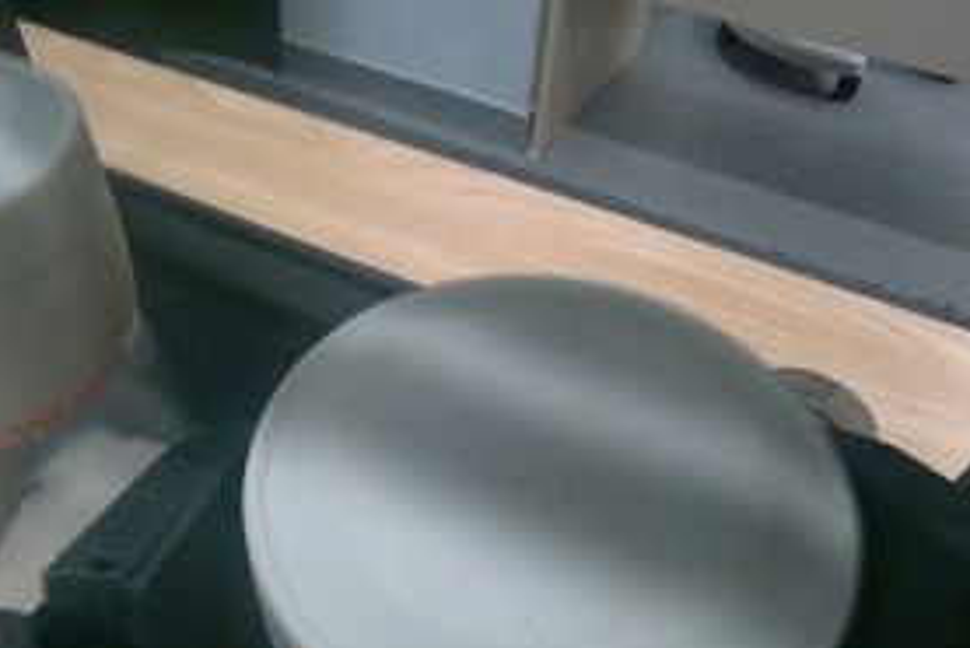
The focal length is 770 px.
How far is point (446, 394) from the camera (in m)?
0.083
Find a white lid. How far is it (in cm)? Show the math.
Position in the image: (551, 516)
Opposite edges: (250, 549), (856, 549)
Size in pixels = 856 - 250 = 606 px
Actual size ≈ 5.8 cm
Depth = focal length · actual size / size in pixels = 770 · 5.8 / 606 = 7.4 cm
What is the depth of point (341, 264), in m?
0.335
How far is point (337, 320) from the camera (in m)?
0.316
